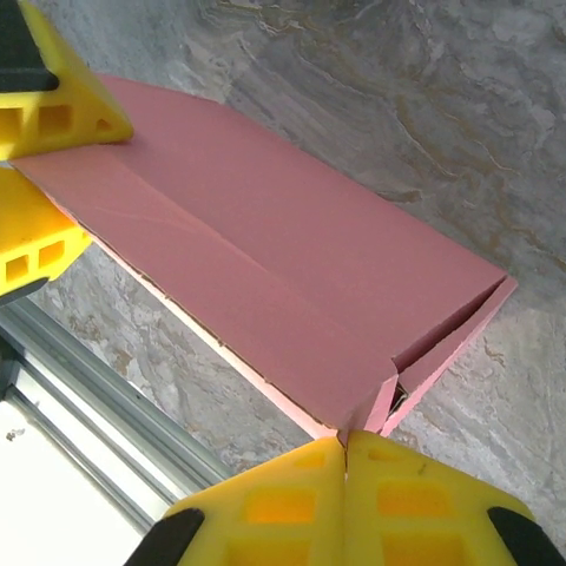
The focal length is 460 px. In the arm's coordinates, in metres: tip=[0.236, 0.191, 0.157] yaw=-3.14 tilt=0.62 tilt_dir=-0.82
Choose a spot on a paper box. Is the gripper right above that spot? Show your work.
Paper box: at (281, 271)
Going straight down, the gripper lands at: (471, 354)
Gap right in the image ≈ -0.024 m
Gap up in the image ≈ 0.039 m
Image right, in the arm's axes = (cos(yaw), sin(yaw)) = (cos(-3.14), sin(-3.14)) = (-1.000, -0.002)
Image up, in the arm's axes = (-sin(yaw), cos(yaw)) = (0.002, -1.000)
Move = gap right × image right + gap up × image up = -0.024 × (-1.000, -0.002) + 0.039 × (0.002, -1.000) = (0.024, -0.039) m
New position = tip + move = (0.236, 0.191) + (0.024, -0.039) = (0.260, 0.152) m
Distance to move = √(0.024² + (-0.039)²) = 0.046 m
Lined up (within 0.02 m)? 0.046 ≥ 0.02, so no
